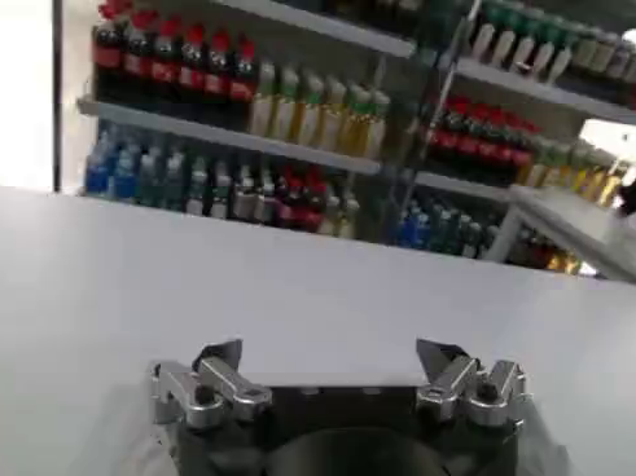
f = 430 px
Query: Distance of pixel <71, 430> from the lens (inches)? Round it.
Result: Around 10 inches.
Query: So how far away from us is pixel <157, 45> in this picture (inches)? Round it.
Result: 44 inches.
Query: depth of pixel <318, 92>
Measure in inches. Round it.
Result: Its depth is about 50 inches.
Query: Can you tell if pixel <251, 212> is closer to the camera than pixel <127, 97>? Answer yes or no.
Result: No.
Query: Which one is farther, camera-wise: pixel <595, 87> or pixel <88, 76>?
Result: I think pixel <595, 87>.
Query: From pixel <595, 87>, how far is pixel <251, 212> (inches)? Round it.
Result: roughly 49 inches
